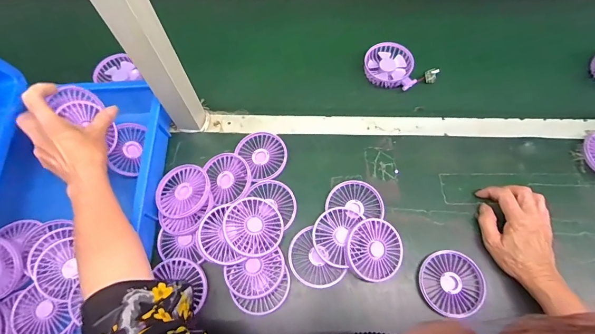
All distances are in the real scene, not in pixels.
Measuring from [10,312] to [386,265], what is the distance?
1.741 feet

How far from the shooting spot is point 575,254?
48.4cm

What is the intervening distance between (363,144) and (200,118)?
0.283 m

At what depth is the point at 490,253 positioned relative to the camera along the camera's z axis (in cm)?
48.3

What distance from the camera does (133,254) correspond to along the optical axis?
401 millimetres

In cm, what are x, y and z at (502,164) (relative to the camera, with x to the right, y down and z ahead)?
(33.3, -0.5, 53.9)

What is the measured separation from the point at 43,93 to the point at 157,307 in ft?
1.051

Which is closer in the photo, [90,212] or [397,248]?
[90,212]

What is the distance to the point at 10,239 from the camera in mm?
476

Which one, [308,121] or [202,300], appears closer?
[202,300]

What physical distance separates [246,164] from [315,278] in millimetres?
205

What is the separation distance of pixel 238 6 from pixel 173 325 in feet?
2.429

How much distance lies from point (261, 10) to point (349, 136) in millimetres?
457

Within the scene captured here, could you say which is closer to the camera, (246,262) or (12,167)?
(246,262)

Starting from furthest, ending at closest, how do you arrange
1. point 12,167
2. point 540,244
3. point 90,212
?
1. point 12,167
2. point 540,244
3. point 90,212

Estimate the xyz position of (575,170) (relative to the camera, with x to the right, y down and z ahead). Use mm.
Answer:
(448, 6, 535)

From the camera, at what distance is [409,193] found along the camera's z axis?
52.9 cm

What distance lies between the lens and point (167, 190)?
530mm

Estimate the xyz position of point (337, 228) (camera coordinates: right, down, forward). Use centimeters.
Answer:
(6.0, 9.1, 49.2)

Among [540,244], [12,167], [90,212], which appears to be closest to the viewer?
[90,212]

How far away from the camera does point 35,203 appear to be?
21.87 inches

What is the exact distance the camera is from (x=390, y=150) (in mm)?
553

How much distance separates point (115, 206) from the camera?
1.377 feet
